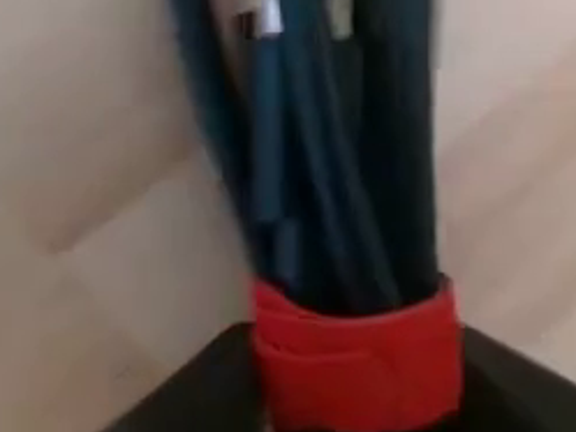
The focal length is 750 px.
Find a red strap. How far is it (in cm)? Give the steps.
Pixel: (359, 375)
Edge pixels: (257, 359), (459, 359)
Size in pixels = 459 - 257 = 202 px
True size ≈ 2.2 cm
Depth = focal length * true size / size in pixels = 750 * 2.2 / 202 = 8.2 cm
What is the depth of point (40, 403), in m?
0.091
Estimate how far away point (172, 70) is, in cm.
8.8
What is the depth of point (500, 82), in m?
0.099
